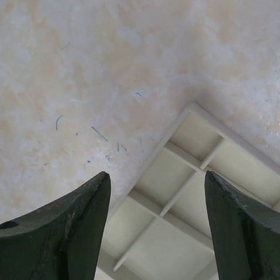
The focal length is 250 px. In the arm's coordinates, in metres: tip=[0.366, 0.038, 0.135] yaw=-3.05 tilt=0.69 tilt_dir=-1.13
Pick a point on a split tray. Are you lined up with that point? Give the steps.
Split tray: at (243, 146)
Where the gripper would land, going straight down: (190, 137)
Gap right in the picture ≈ 0.052 m
Gap up in the picture ≈ -0.002 m
Picture right, in the arm's axes = (cos(yaw), sin(yaw)) = (cos(-3.05), sin(-3.05)) = (-0.996, -0.091)
Picture up, in the arm's axes = (-sin(yaw), cos(yaw)) = (0.091, -0.996)
Move = gap right × picture right + gap up × picture up = 0.052 × (-0.996, -0.091) + (-0.002) × (0.091, -0.996) = (-0.052, -0.003) m
New position = tip + move = (0.366, 0.038) + (-0.052, -0.003) = (0.314, 0.035) m
Distance to move = √((-0.052)² + (-0.003)²) = 0.052 m
Lined up (within 0.02 m)? 0.052 ≥ 0.02, so no
